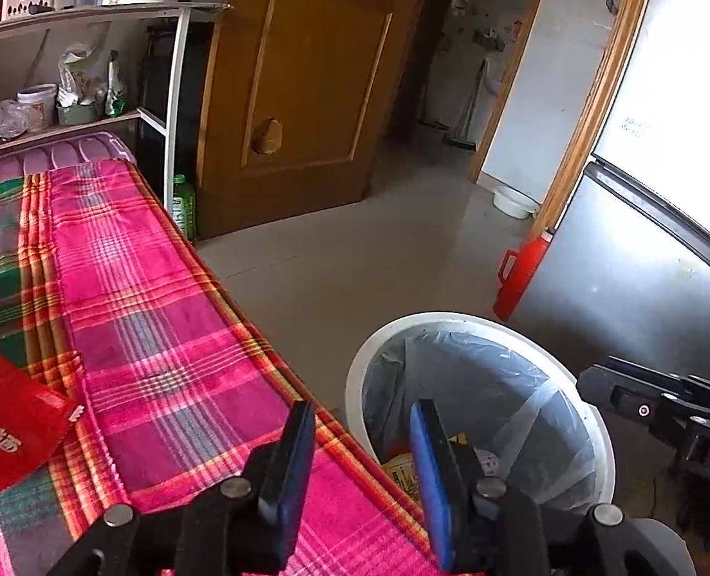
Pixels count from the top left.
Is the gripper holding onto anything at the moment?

No, its jaws are open and nothing is held between them.

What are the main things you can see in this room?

Plaid-covered table, lined bin, fridge, door, shelf, red container, white basin, red packet

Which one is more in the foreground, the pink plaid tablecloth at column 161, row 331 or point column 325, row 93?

The pink plaid tablecloth at column 161, row 331

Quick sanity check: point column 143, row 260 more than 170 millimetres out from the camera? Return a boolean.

True

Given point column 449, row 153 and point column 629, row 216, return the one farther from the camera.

Point column 449, row 153

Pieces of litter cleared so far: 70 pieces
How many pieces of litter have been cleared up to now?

So far, 70 pieces of litter have been cleared.

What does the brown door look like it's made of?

Wood

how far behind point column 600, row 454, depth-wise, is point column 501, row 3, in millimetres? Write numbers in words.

Two thousand two hundred eighty-seven millimetres

